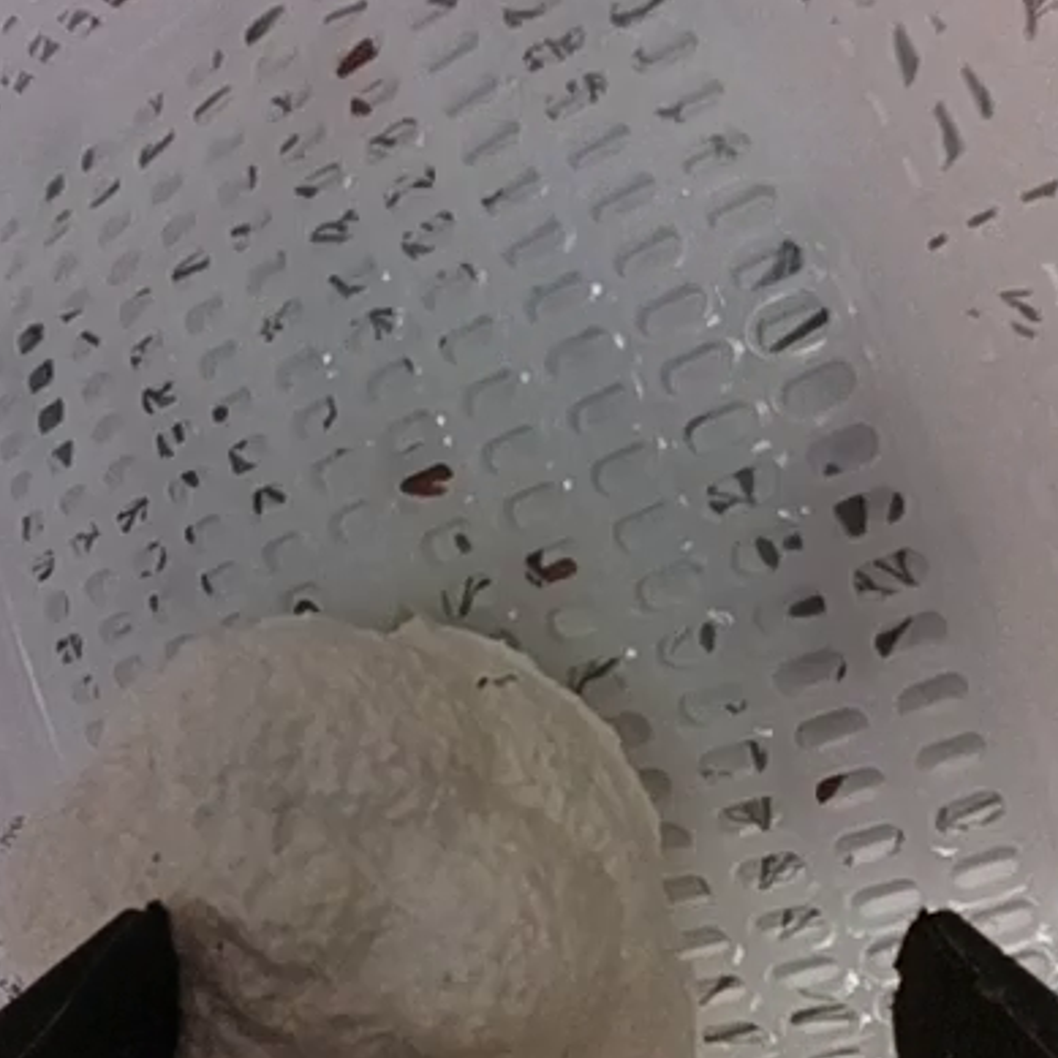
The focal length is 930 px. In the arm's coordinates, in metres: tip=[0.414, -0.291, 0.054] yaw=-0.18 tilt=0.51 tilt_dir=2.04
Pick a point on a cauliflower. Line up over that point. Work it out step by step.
Cauliflower: at (395, 909)
Where the gripper would land: (564, 933)
Offset right in the picture: about -0.016 m
Offset up in the picture: about 0.006 m
Picture right, in the arm's axes = (cos(yaw), sin(yaw)) = (cos(-0.18), sin(-0.18)) = (0.984, -0.179)
Picture up, in the arm's axes = (-sin(yaw), cos(yaw)) = (0.179, 0.984)
Move = offset right * picture right + offset up * picture up = -0.016 * (0.984, -0.179) + 0.006 * (0.179, 0.984) = (-0.015, 0.009) m
New position = tip + move = (0.414, -0.291) + (-0.015, 0.009) = (0.399, -0.282) m
Length of the move = sqrt((-0.015)^2 + 0.009^2) = 0.017 m
Lined up already (within 0.02 m)? 0.017 < 0.02, so yes
